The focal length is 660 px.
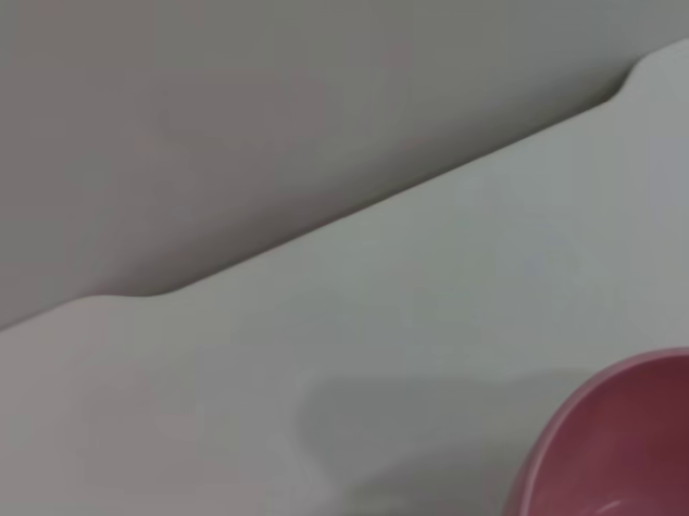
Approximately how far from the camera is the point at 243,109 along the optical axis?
0.347m

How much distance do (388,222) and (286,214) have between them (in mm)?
67

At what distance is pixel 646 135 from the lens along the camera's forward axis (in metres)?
0.426

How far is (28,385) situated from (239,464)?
0.436ft

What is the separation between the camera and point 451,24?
1.207ft

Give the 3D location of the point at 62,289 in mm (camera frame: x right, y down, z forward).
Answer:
(-164, 18, 386)

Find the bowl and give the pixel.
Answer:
(625, 443)

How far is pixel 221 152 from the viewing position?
36.2 cm

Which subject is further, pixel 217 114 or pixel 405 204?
pixel 405 204

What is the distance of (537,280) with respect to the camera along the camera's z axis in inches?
14.67

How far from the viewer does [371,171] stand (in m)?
0.431

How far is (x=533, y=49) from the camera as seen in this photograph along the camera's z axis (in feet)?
1.358

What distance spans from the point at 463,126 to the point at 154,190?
0.205 meters

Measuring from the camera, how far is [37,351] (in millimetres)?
380

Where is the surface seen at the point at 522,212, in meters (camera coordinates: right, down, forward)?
(0.107, -0.028, 0.403)

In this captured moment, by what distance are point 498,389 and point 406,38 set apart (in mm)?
192

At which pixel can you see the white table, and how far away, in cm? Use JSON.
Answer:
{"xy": [355, 323], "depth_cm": 37.0}

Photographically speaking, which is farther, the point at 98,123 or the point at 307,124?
the point at 307,124

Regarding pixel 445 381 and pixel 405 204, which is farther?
pixel 405 204
